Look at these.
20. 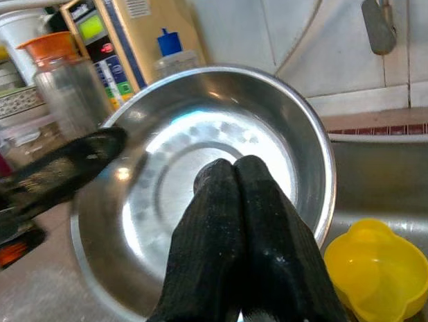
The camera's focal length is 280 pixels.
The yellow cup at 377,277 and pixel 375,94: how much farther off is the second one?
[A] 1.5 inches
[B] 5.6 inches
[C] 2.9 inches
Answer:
[C]
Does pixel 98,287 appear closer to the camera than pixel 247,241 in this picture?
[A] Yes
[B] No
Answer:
[B]
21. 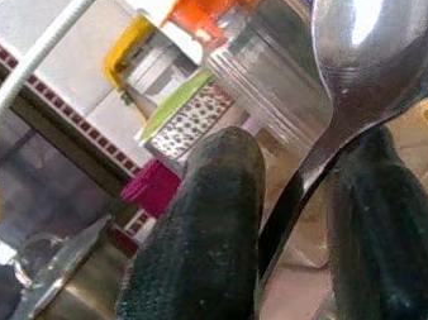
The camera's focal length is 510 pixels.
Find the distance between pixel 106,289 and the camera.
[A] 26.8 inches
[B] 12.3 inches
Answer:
[A]
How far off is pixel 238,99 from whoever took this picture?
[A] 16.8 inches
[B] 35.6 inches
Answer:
[A]
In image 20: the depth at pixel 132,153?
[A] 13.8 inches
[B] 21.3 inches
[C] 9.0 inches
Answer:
[C]
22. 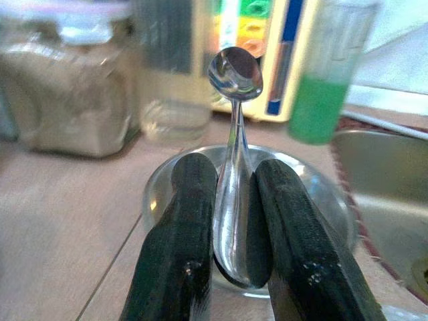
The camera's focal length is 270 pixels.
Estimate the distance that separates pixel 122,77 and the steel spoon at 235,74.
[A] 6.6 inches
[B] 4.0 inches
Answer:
[A]
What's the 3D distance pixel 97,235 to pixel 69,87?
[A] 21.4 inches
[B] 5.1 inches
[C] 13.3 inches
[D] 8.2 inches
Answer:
[B]
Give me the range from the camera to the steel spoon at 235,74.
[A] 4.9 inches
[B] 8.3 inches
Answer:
[A]
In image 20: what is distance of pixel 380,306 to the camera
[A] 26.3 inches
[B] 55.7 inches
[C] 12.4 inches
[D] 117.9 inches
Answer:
[C]
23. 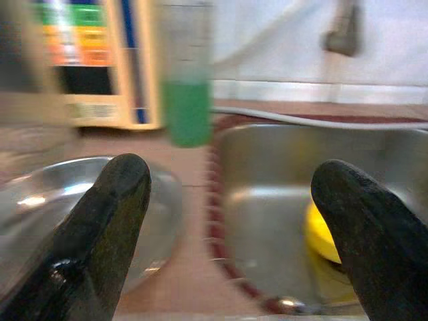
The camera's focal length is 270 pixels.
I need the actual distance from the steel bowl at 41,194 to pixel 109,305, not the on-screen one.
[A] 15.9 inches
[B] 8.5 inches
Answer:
[B]
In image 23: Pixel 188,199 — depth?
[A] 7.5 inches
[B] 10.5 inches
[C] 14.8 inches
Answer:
[B]
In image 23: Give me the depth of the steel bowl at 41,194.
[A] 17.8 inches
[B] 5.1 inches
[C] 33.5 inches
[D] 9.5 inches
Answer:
[D]
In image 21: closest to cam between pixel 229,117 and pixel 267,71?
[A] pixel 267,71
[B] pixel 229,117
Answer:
[A]
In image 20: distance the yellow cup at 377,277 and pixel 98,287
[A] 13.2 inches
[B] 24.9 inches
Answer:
[A]
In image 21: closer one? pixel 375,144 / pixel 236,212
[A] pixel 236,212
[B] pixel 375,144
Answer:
[A]
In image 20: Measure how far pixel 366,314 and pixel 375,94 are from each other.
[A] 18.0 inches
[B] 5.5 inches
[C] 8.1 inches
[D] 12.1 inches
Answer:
[D]
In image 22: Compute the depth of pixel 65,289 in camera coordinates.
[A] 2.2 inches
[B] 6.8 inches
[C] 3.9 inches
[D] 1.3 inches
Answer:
[B]
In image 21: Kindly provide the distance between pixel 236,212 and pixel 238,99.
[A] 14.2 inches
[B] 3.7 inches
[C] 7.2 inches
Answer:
[A]
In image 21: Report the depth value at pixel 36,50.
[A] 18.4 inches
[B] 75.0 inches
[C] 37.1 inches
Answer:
[A]
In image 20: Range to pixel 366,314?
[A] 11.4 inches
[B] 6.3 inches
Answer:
[A]
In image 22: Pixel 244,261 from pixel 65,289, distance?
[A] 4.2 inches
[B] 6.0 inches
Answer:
[B]
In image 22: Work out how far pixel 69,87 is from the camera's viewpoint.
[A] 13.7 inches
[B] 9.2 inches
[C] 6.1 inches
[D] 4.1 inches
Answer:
[B]
